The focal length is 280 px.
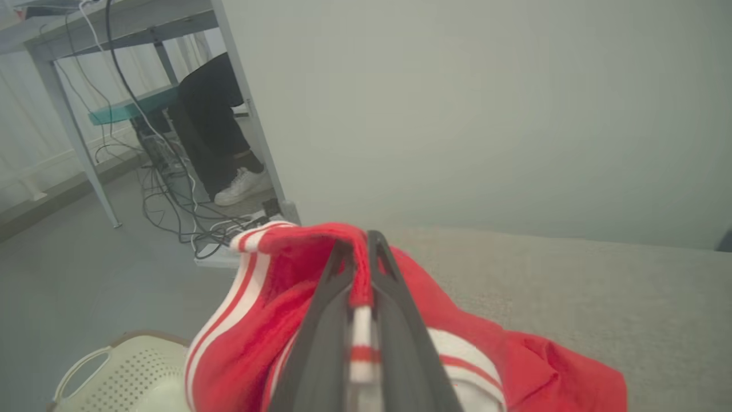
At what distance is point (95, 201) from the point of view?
1620mm

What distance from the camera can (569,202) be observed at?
1.759ft

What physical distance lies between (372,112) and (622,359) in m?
0.506

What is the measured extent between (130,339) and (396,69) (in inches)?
29.87

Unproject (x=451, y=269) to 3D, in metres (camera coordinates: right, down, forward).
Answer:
(0.091, 0.055, 0.305)

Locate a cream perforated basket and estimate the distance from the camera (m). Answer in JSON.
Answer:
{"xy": [114, 372], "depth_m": 0.558}

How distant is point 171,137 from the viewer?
1038mm

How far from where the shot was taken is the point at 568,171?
508 millimetres

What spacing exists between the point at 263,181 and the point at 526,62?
1.278 m

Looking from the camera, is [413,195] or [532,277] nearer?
[532,277]

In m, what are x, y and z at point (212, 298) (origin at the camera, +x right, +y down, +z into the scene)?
(-0.491, 0.253, 0.884)

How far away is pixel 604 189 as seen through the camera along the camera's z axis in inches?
19.86

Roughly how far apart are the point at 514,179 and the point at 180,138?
1.177m

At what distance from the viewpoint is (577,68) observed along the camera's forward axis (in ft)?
1.388

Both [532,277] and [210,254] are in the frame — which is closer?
[532,277]

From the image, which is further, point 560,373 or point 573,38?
point 573,38

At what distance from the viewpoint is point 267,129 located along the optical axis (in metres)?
0.637

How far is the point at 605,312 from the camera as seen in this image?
0.767 feet

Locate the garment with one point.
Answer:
[257, 344]
